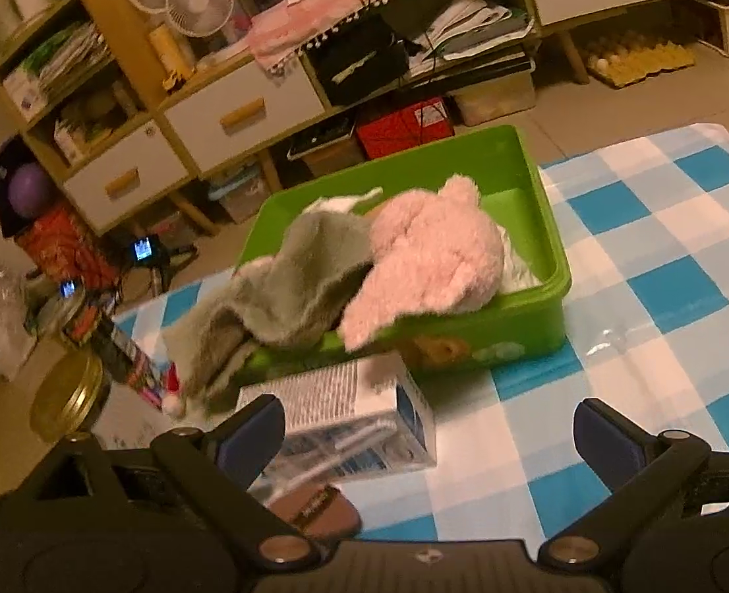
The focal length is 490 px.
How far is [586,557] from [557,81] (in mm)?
1361

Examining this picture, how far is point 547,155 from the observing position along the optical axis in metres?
0.974

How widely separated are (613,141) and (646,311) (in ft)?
2.636

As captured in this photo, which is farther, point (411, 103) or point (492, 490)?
point (411, 103)

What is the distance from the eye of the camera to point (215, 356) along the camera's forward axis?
29.7 cm

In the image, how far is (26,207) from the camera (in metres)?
1.204

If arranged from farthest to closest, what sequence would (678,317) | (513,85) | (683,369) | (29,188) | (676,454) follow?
(29,188)
(513,85)
(678,317)
(683,369)
(676,454)

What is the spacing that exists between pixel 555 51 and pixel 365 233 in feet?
3.676

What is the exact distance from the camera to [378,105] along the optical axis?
1.157 meters

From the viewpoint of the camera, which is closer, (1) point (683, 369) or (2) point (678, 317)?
(1) point (683, 369)

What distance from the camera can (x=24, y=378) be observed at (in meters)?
1.417

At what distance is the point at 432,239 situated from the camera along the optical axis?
23.9 cm

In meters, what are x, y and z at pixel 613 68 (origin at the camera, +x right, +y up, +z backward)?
(0.626, 0.595, -1.052)

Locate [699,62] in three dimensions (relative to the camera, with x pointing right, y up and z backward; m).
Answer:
(0.882, 0.638, -0.985)

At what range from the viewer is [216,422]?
1.009 ft

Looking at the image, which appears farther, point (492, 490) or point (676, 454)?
point (492, 490)

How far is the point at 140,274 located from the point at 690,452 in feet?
5.021

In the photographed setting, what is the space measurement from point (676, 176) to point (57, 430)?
529 mm

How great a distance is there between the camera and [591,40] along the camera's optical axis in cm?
109.8

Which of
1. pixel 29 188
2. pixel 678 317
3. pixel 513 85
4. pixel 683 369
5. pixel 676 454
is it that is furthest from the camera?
pixel 29 188

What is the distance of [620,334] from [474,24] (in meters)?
0.964

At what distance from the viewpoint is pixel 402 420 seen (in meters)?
0.244

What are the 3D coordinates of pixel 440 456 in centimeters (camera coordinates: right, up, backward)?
(4.3, -9.4, -27.6)
